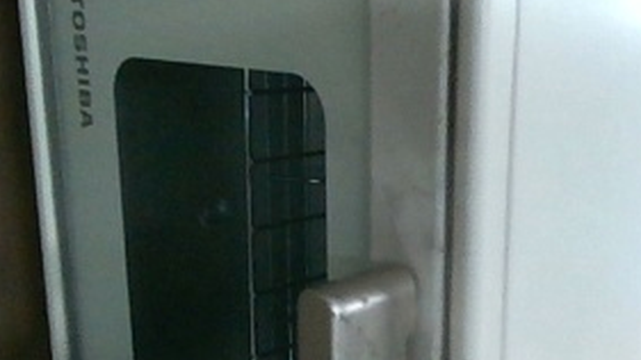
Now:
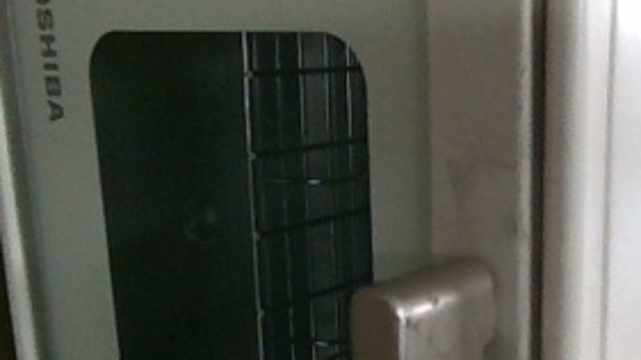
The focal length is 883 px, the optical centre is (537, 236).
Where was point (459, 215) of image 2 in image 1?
[390, 230]
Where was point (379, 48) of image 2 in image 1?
[335, 91]
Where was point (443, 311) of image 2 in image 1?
[372, 308]
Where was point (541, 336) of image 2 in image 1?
[451, 330]
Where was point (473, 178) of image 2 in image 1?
[401, 202]
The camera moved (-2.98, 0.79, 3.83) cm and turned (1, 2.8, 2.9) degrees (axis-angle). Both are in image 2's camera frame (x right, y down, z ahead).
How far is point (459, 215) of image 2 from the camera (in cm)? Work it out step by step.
Same point in image 1: (390, 230)
Lens distortion: small
Without the rotation = (390, 230) rotated by (-1, -2.8, -2.9) degrees = (346, 254)
Parallax in x = 346 - 459 = -113 px
Pixels from centre = 346 - 537 = -191 px
Depth = (focal length * move right - pixels from centre * move ahead) / parallax = (883 * (-2.98) - (-191) * 3.83) / (-113) = (-2631.34 - (-731.53)) / (-113) = -1899.81 / (-113) = 16.8 cm
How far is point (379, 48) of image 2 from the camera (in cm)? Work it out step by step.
Same point in image 1: (335, 91)
Lens distortion: small
Without the rotation = (335, 91) rotated by (-1, -2.8, -2.9) degrees = (283, 117)
Parallax in x = 283 - 379 = -96 px
Pixels from centre = 283 - 537 = -254 px
Depth = (focal length * move right - pixels from centre * move ahead) / parallax = (883 * (-2.98) - (-254) * 3.83) / (-96) = (-2631.34 - (-972.82)) / (-96) = -1658.52 / (-96) = 17.3 cm
